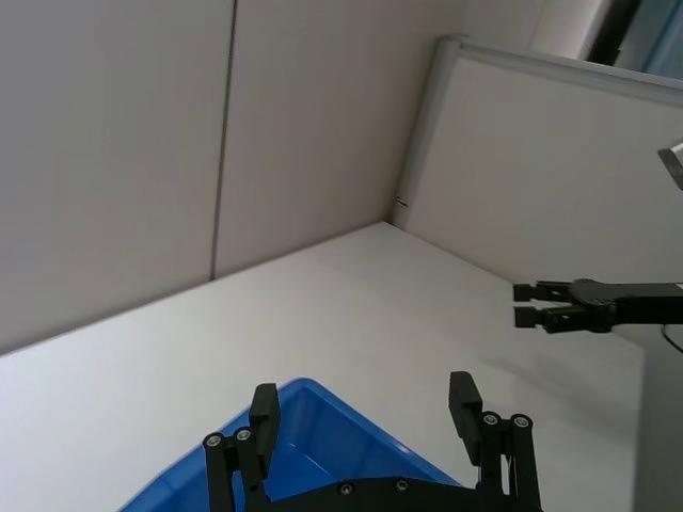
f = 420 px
the point at column 14, row 280 camera depth (centimetres)	36.1
the point at column 475, row 420 observed depth (centimetres)	16.1
depth difference (the point at column 521, row 128 farther than the point at column 282, row 474) (centimetres)	36.0
spatial distance the point at column 370, row 371 to the point at column 118, row 321 (centimetres)	27.6
farther target (the point at column 370, row 371, the point at column 513, row 120)	point at column 513, row 120
estimated depth of the point at column 118, row 321 (centimetres)	44.4
